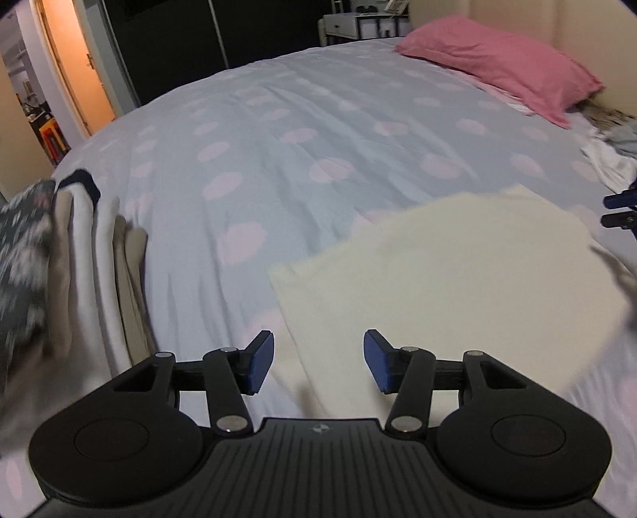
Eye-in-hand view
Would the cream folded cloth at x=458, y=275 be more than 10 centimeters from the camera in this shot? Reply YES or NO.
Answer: YES
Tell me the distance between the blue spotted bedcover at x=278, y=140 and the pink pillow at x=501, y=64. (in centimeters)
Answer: Straight line: 70.2 centimeters.
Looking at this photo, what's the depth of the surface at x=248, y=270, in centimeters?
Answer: That's 33.6 centimeters.
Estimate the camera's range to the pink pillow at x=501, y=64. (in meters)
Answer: Looks like 0.592 meters.
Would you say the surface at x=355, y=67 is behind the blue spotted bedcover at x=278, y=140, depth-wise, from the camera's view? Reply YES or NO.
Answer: YES
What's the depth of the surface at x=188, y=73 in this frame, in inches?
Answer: Close to 65.4 inches.
